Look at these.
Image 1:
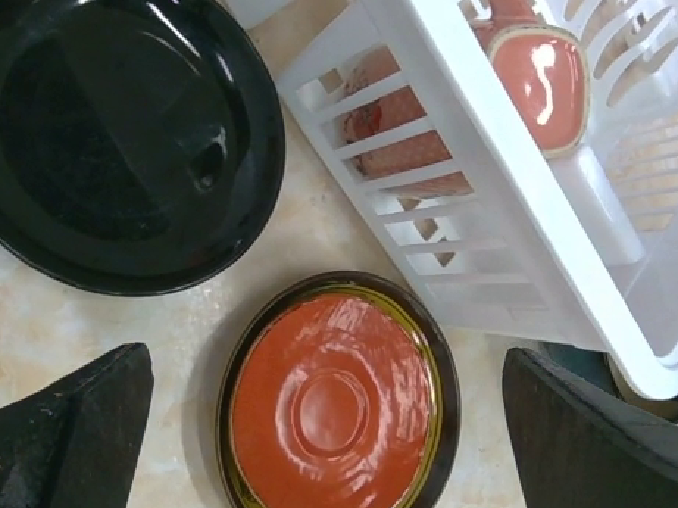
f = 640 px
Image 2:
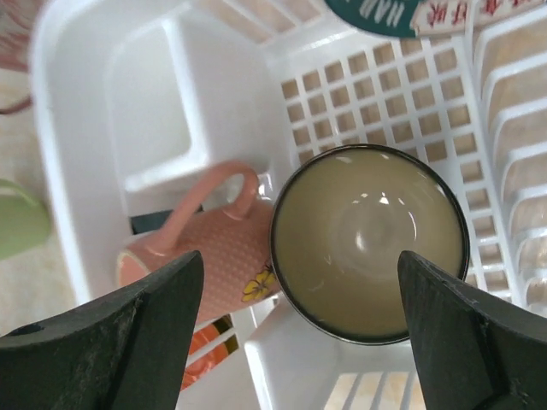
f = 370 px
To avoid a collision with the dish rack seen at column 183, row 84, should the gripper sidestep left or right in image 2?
right

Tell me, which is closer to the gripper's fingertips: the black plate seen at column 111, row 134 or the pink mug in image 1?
the pink mug

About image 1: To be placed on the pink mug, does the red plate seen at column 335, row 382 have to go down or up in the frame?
up

